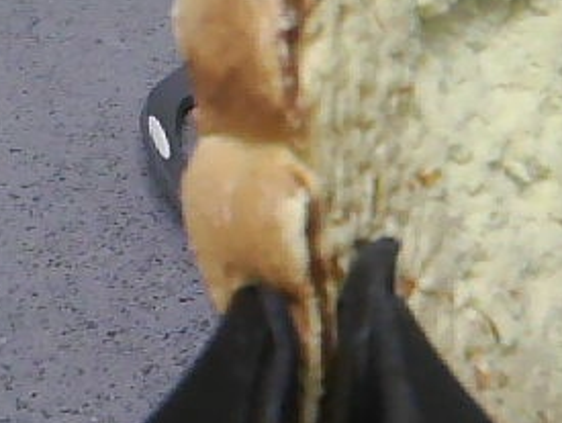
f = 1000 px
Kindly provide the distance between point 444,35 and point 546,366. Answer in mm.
approx. 52 mm
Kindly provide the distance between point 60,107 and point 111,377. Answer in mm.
approx. 197 mm
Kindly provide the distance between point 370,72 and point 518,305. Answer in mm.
approx. 44 mm
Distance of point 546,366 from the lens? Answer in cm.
approx. 15.0 cm
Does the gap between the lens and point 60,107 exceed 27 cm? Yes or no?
yes
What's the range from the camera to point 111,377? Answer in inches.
approx. 15.2 in
